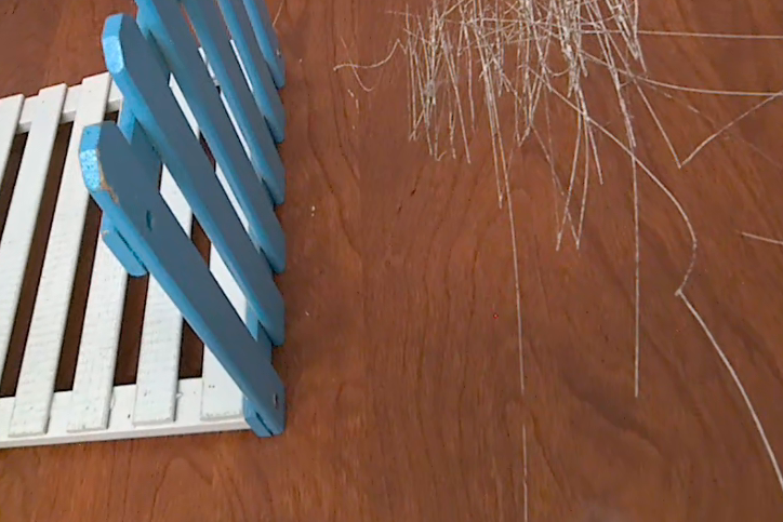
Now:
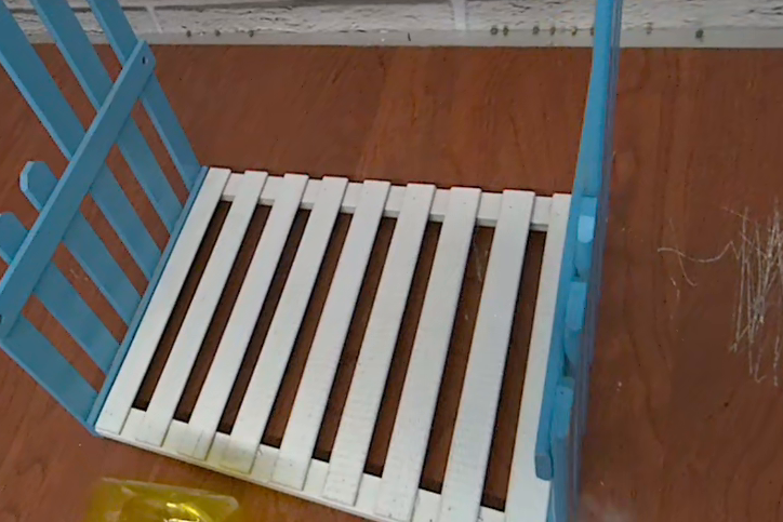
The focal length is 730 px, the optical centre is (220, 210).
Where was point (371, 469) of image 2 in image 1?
[61, 385]
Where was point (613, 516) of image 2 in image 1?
[321, 341]
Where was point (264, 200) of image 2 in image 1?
out of view
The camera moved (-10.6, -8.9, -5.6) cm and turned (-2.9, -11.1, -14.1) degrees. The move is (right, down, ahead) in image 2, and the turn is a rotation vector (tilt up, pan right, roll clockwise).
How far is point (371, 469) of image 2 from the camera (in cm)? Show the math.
Match in image 1: (61, 385)
Lens distortion: small, but non-square pixels can throw off triangulation
Depth: about 41.7 cm
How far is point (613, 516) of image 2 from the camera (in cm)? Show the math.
Match in image 1: (321, 341)
Lens distortion: small, but non-square pixels can throw off triangulation
Depth: about 37.0 cm
